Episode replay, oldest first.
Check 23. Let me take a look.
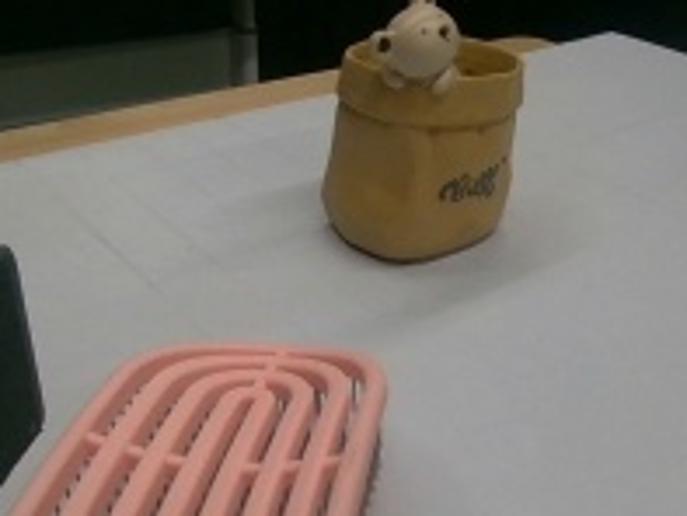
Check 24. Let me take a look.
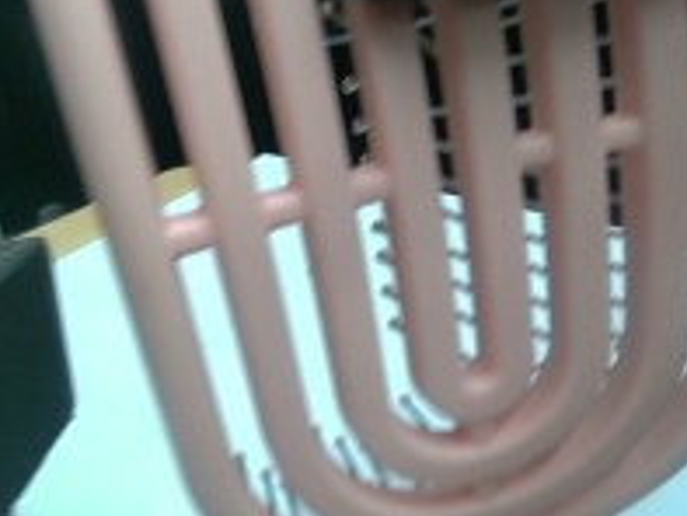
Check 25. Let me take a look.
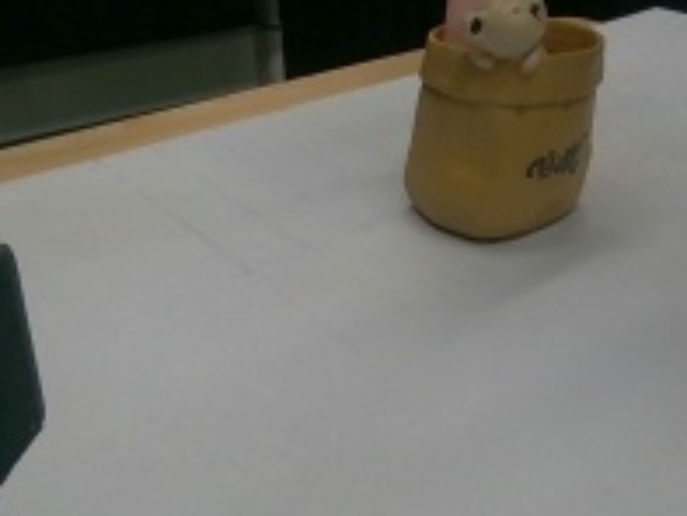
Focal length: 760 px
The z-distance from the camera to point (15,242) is 0.332m.
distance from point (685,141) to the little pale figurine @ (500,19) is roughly 0.202m
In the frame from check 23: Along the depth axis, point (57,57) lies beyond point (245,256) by 1.379m.
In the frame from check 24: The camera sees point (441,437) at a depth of 0.080m.
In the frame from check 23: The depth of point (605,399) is 0.248m.
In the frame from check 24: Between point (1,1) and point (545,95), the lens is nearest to point (545,95).
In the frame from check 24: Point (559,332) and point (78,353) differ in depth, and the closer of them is point (559,332).
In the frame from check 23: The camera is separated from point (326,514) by 0.150m.
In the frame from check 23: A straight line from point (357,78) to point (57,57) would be 1.576m long.
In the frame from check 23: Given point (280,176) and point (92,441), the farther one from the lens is point (280,176).
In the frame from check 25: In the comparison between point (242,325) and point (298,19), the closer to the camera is point (242,325).
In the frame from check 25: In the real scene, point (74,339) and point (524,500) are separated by 0.163m, point to point.
